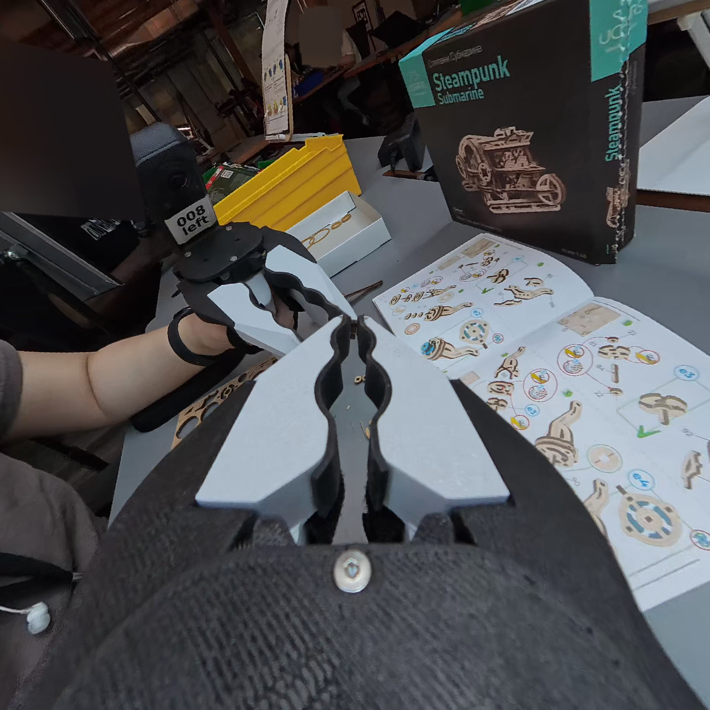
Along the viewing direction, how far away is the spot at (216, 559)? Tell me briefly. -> Depth: 0.053 m.
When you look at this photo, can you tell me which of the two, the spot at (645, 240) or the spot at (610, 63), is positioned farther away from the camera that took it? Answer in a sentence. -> That's the spot at (645, 240).
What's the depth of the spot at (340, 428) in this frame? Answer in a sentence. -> The spot at (340, 428) sits about 0.276 m away.
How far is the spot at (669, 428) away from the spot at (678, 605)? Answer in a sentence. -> It comes to 0.079 m.
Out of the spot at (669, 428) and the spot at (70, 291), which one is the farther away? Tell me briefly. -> The spot at (70, 291), I'd say.
